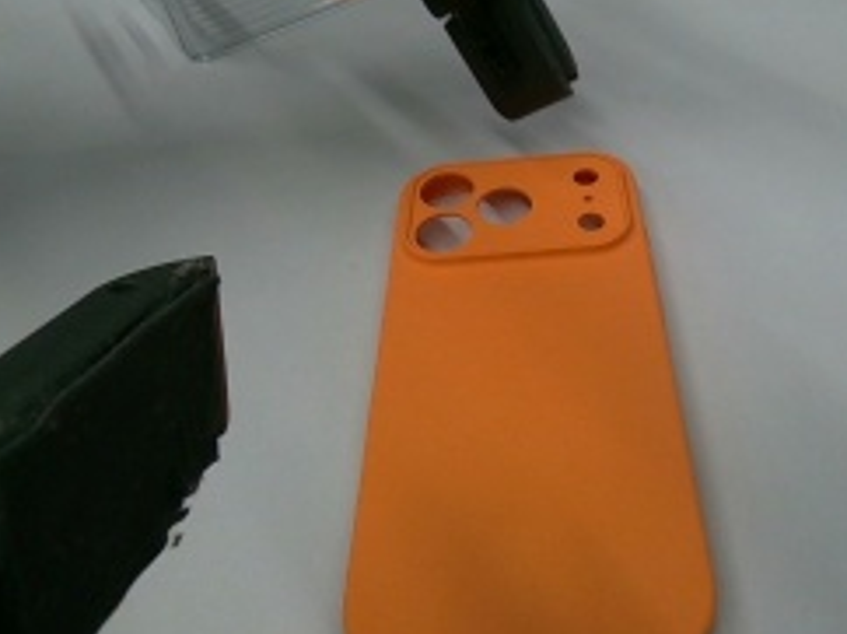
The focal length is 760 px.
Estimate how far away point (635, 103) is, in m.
0.287
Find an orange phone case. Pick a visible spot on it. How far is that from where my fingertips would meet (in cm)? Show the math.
Where the fingertips would meet: pixel (578, 268), depth ≈ 11.2 cm
Orange phone case: pixel (530, 541), depth ≈ 15.8 cm
Forward = object depth − fingertip depth = 15.8 − 11.2 = 4.6 cm
Right of the fingertips ≈ -0.6 cm
Down from the fingertips ≈ 6.0 cm
Straight-line distance = √(forward² + right² + down²) = √(4.6² + (-0.6)² + 6.0²) = 7.6 cm
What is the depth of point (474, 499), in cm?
16.6
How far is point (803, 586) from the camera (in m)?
0.156
